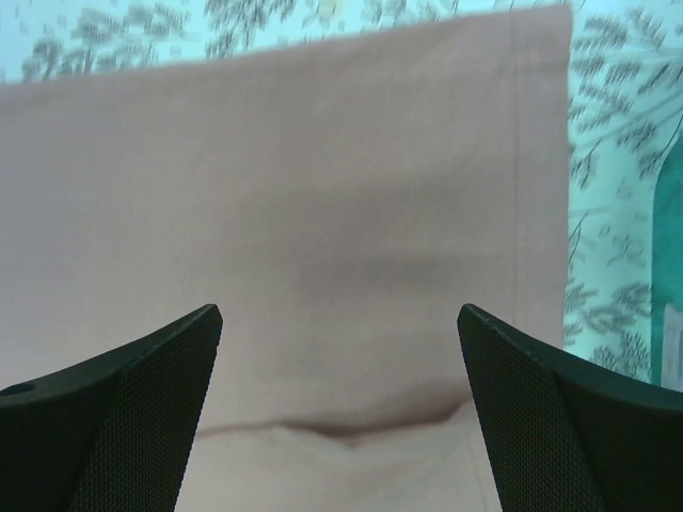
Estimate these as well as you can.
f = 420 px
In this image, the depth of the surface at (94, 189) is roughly 0.251 m.
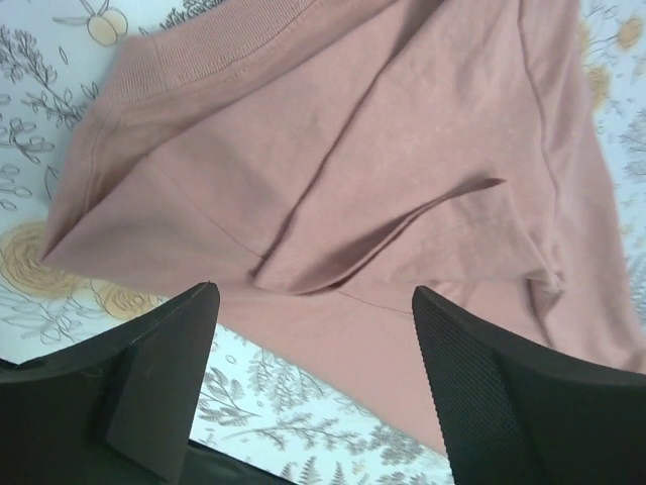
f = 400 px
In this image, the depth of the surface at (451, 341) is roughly 0.110 m.
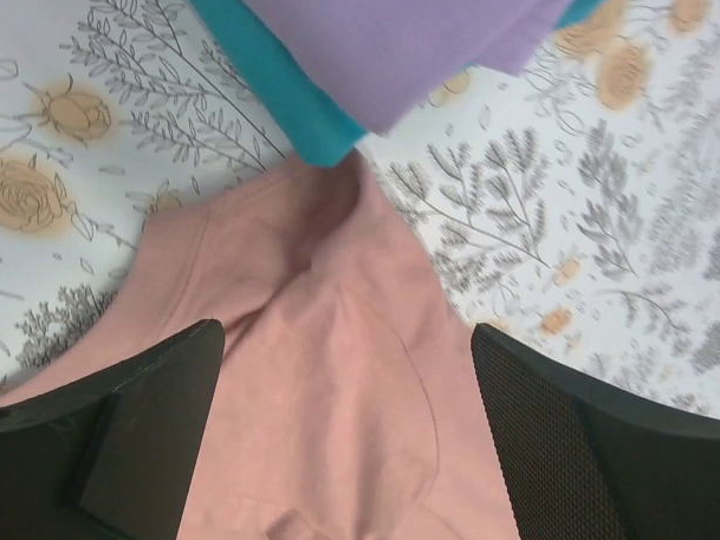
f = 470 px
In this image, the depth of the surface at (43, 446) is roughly 0.063 m.
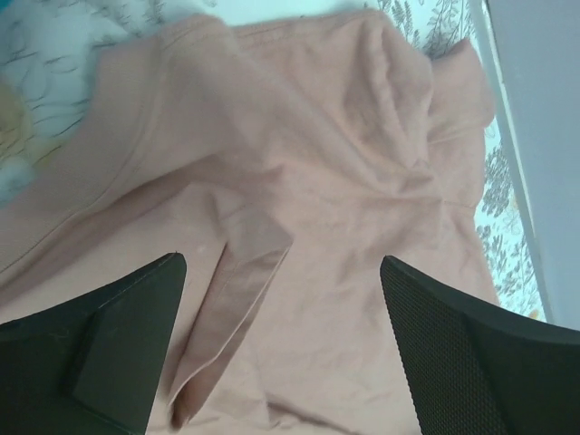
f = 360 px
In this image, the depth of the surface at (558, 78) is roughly 0.262 m.
